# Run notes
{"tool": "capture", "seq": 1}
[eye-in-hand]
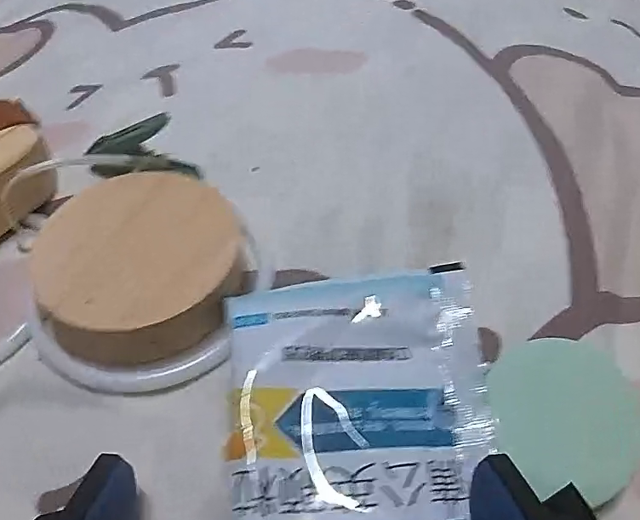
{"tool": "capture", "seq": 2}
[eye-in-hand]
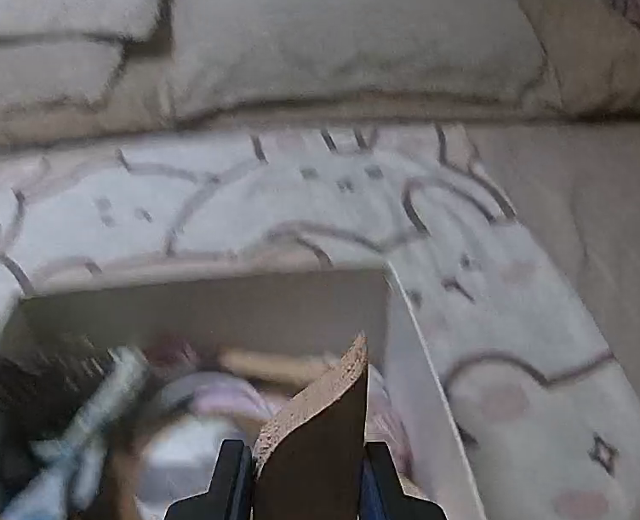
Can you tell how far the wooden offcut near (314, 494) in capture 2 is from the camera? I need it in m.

0.107 m

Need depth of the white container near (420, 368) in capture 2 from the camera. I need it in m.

0.282 m

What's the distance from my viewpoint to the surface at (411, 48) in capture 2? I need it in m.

0.837 m

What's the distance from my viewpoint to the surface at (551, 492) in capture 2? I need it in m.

0.315 m

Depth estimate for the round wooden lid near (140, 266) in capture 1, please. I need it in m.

0.145 m

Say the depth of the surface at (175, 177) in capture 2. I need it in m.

0.686 m

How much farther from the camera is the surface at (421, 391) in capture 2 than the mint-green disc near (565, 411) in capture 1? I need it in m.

0.156 m

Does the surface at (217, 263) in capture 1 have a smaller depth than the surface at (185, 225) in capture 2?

yes

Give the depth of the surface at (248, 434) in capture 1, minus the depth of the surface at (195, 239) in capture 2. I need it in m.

-0.447 m

